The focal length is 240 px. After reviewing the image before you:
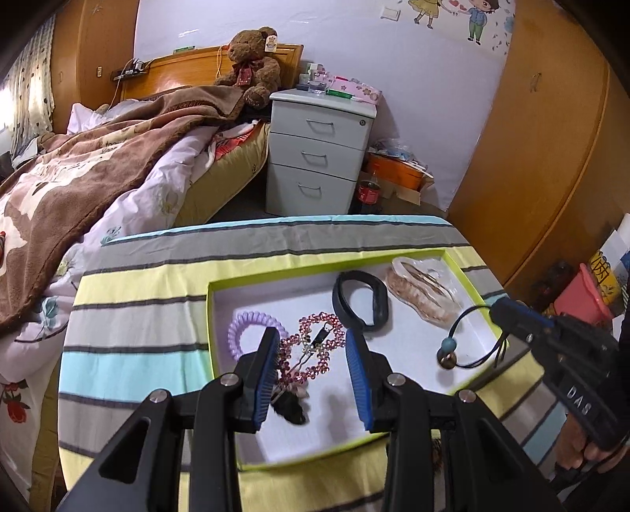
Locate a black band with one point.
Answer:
(360, 299)

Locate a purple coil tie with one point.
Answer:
(240,331)

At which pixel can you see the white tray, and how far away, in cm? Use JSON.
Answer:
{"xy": [210, 315], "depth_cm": 17.7}

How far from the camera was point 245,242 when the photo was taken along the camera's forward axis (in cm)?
27.4

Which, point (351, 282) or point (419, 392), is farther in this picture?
point (351, 282)

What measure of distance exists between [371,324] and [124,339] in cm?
22.9

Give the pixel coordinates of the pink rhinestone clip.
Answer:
[315,347]

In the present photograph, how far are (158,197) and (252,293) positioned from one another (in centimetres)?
39.1

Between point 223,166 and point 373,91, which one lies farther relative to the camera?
point 373,91

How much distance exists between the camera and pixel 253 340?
195 mm

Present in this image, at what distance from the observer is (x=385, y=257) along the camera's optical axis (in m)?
0.248

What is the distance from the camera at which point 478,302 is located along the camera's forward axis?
23.1cm

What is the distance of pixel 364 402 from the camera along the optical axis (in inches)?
2.90

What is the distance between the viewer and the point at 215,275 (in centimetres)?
23.5

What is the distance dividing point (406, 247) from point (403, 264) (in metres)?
0.089

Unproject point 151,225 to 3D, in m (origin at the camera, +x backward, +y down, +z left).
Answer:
(-0.406, -0.092, 0.322)

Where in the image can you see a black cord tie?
[448,347]

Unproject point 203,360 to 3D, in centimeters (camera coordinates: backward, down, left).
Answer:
(-17.5, 7.3, 8.9)

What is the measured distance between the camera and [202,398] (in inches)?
2.59

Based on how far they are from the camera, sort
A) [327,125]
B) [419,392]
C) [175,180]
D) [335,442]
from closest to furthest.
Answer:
[419,392], [335,442], [175,180], [327,125]

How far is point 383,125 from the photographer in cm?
109.9

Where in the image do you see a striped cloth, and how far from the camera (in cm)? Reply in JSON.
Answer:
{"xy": [138, 315], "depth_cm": 18.8}

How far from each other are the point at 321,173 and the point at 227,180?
1.272 feet
